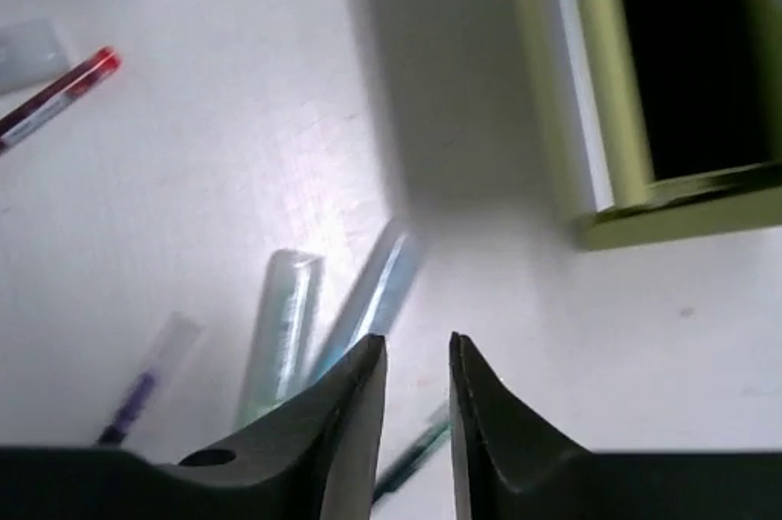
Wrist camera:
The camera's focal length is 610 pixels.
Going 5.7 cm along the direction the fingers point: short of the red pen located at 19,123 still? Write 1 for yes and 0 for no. 1
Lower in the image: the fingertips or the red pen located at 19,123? the fingertips
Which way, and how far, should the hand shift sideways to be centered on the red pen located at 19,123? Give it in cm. left: 17.2 cm
